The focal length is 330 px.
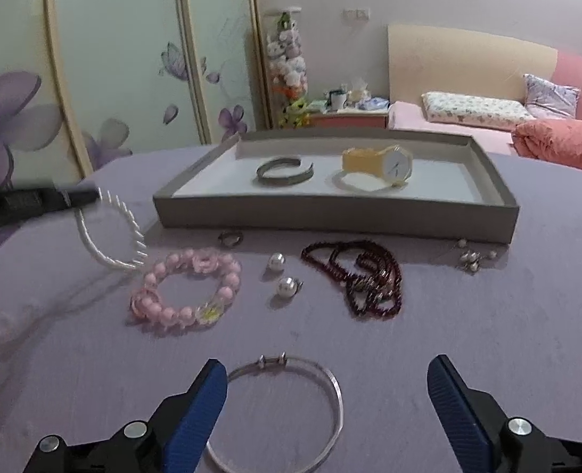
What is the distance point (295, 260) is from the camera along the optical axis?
236 mm

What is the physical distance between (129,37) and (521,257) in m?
1.39

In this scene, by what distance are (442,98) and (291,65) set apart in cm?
93.5

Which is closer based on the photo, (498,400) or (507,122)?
(498,400)

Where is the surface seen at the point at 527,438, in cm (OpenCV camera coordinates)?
(5.5, 4.6, 5.1)

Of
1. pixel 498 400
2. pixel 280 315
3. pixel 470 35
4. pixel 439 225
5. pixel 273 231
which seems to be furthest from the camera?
pixel 470 35

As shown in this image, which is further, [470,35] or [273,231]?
[470,35]

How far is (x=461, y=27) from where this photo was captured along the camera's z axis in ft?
5.12

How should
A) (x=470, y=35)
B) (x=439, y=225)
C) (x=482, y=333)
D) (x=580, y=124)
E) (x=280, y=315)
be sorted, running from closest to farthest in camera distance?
(x=482, y=333) < (x=280, y=315) < (x=439, y=225) < (x=580, y=124) < (x=470, y=35)

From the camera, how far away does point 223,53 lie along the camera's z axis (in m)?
1.62

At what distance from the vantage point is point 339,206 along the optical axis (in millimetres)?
243

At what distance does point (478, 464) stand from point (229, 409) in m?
0.12

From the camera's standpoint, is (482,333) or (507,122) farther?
(507,122)

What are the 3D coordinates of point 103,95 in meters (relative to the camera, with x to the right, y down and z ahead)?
(-0.667, -0.511, 0.943)

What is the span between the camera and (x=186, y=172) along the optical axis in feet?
1.17

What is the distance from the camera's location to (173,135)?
54.15 inches

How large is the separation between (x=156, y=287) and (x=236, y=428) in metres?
0.13

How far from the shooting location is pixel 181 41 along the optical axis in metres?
1.30

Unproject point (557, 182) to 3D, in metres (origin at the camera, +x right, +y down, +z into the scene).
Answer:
(0.327, -0.080, 0.308)

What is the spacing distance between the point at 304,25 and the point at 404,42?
0.66 metres

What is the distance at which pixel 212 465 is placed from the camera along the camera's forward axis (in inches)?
4.62

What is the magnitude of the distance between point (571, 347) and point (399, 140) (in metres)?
0.32

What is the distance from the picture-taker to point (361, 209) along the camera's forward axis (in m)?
0.24
